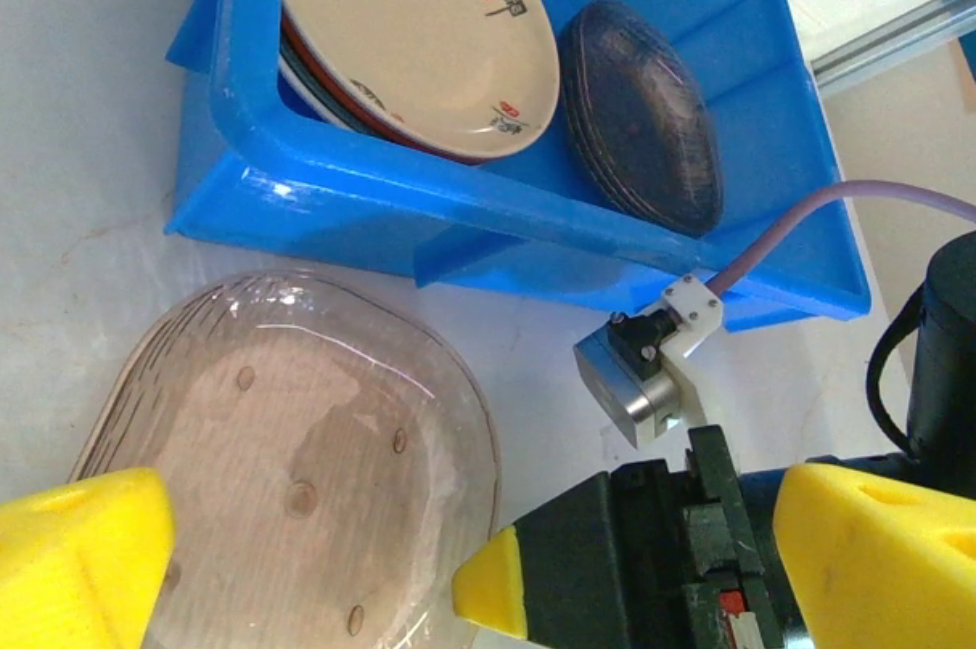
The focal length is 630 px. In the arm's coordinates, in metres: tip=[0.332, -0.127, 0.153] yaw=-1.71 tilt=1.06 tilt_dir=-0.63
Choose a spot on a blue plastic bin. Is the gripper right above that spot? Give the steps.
Blue plastic bin: at (256, 156)
Going straight down, the gripper lands at: (181, 527)
Error right in the picture ≈ -0.025 m (as if seen from straight overhead; perspective puts the point's pixel right of the landing spot)
Error up in the picture ≈ 0.073 m
Picture right, in the arm's axes = (cos(yaw), sin(yaw)) = (cos(-1.71), sin(-1.71)) = (-0.139, -0.990)
Picture up, in the arm's axes = (-sin(yaw), cos(yaw)) = (0.990, -0.139)
Move = error right · picture right + error up · picture up = -0.025 · (-0.139, -0.990) + 0.073 · (0.990, -0.139) = (0.076, 0.015) m
Goal = tip + move = (0.332, -0.127) + (0.076, 0.015) = (0.408, -0.112) m
Distance to move = √(0.076² + 0.015²) = 0.077 m
Lined up (within 0.02 m)? 0.077 ≥ 0.02, so no
